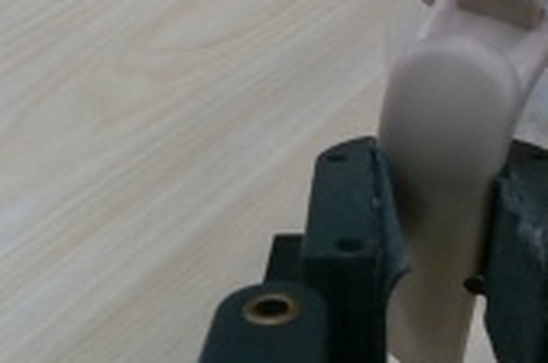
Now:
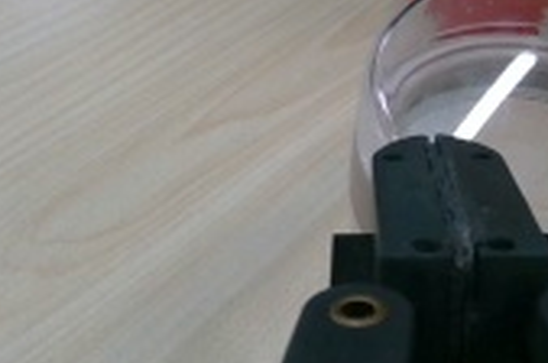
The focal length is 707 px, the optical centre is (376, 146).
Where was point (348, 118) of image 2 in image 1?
out of view
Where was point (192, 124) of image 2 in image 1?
out of view
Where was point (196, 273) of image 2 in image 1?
[316, 76]
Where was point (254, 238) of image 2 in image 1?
[375, 43]
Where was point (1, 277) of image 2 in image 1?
[117, 80]
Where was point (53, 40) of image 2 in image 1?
out of view
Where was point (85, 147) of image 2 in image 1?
out of view
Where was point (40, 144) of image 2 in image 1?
out of view
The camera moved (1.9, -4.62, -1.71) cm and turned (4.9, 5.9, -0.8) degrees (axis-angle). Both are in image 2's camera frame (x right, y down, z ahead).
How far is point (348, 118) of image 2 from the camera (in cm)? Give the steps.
Match in image 1: out of view, so can't triangulate
Estimated depth ~ 30.0 cm
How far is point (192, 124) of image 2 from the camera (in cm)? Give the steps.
Match in image 1: out of view, so can't triangulate
Estimated depth ~ 29.0 cm
